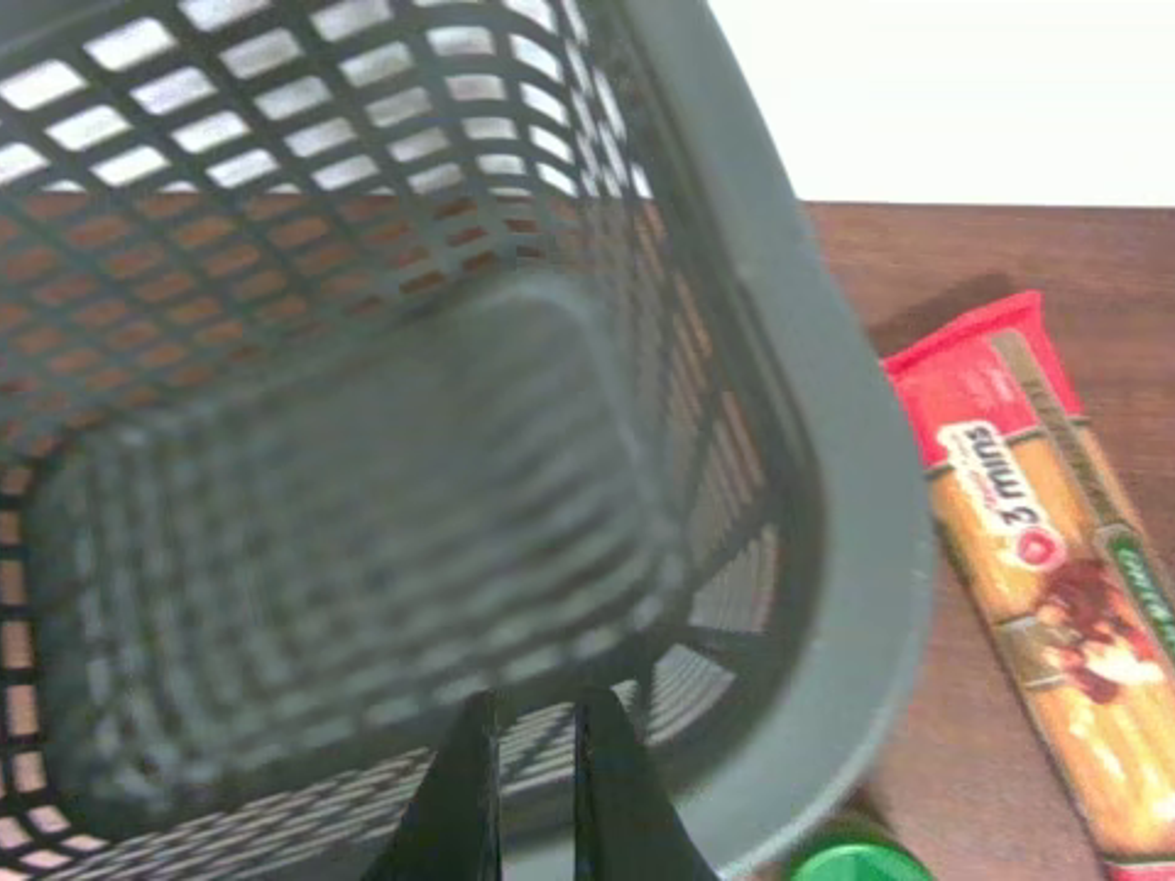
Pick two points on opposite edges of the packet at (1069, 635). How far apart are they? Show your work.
Physical size ≈ 7.7 cm
Opposite edges: (1007, 667), (1171, 585)
Size in pixels = √((1171 − 1007)² + (667 − 585)²) = 183 px
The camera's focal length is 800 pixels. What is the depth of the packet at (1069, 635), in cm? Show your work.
Depth = focal length × physical size / size in pixels = 800 × 7.7 / 183 = 33.7 cm
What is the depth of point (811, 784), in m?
0.133
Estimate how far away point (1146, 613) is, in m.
0.337
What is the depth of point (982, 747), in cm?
37.1
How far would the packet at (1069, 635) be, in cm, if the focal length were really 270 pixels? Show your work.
Depth = focal length × physical size / size in pixels = 270 × 7.7 / 183 = 11.4 cm
